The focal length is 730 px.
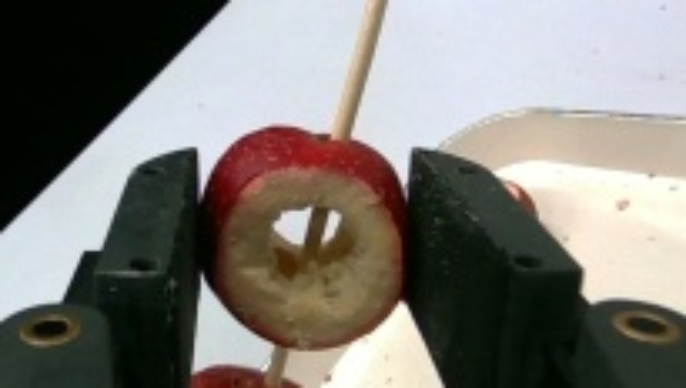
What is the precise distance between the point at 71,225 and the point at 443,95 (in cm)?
24.5

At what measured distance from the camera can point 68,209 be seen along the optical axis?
1.479ft

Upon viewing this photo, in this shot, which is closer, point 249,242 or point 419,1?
point 249,242

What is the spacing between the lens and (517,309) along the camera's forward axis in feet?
0.242

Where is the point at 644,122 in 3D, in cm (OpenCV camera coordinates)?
(8.5, -2.1, 22.1)

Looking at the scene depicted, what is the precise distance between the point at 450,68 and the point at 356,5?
0.126m

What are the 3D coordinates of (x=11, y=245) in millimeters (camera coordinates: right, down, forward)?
(-219, 35, 458)

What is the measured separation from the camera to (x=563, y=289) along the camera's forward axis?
73 mm

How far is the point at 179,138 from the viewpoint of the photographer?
1.437 feet

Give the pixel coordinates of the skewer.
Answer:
(373, 18)

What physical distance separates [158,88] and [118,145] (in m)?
0.062

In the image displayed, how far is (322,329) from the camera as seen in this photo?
0.083 meters

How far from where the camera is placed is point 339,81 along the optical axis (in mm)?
379

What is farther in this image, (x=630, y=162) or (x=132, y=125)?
(x=132, y=125)

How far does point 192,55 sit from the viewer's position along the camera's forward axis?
53.4cm

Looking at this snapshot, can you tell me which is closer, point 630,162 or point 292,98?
point 630,162

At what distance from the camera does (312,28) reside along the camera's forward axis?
0.446 m

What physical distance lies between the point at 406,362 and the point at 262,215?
0.498 feet
